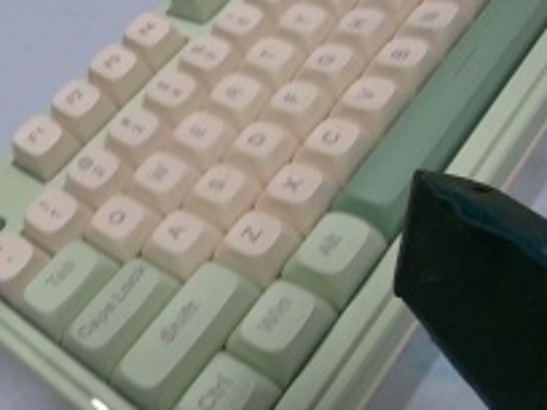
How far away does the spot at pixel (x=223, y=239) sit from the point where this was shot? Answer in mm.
154 mm
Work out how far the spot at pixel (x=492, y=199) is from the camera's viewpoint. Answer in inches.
3.8 in
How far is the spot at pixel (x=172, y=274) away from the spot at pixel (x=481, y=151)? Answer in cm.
8.9 cm
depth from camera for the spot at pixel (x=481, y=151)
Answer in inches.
6.7 in
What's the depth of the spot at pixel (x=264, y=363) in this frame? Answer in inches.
5.2 in
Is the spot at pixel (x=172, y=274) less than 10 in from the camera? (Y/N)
Y
